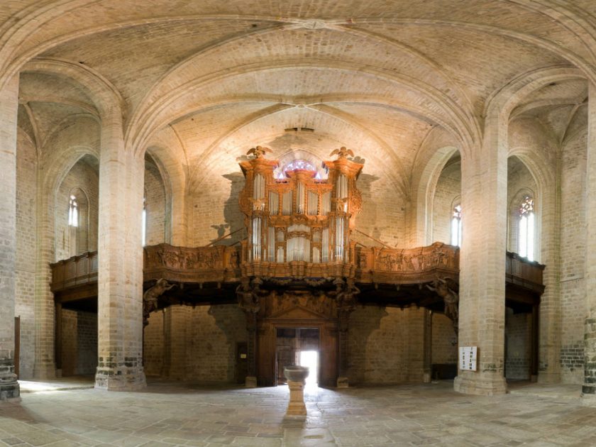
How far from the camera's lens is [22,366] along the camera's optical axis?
2031cm

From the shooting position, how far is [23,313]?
20.5 meters

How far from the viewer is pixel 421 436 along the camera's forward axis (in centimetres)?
1009

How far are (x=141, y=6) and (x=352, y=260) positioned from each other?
9.76 meters

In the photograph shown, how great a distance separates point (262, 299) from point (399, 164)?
7.50m

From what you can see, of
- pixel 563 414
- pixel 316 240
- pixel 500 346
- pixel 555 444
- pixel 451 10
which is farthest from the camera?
pixel 316 240

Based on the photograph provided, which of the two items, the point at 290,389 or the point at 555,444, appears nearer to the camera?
the point at 555,444

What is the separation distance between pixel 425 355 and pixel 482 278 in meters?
6.81

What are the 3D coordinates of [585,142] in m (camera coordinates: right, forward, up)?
(9.41, 20.05, 2.64)

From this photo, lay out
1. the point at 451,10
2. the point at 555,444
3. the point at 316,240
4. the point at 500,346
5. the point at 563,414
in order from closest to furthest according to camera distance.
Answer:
1. the point at 555,444
2. the point at 563,414
3. the point at 451,10
4. the point at 500,346
5. the point at 316,240

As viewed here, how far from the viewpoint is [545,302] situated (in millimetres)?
20422

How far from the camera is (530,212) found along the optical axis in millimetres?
22641

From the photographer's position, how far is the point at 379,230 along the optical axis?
23.6 metres

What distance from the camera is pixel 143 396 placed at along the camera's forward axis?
49.8ft

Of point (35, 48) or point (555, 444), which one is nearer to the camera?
point (555, 444)

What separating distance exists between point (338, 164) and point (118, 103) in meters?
7.00

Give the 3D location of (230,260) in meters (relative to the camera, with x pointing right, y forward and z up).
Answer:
(-2.16, 19.66, -1.20)

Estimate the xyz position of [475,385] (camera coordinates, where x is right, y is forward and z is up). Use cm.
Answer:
(472, 1623, -430)

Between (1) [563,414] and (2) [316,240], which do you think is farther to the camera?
(2) [316,240]

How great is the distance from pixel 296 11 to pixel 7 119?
7.01 m

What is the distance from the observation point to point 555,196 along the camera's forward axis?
20781 mm

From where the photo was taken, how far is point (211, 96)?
1945 cm

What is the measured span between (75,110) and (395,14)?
11063 mm
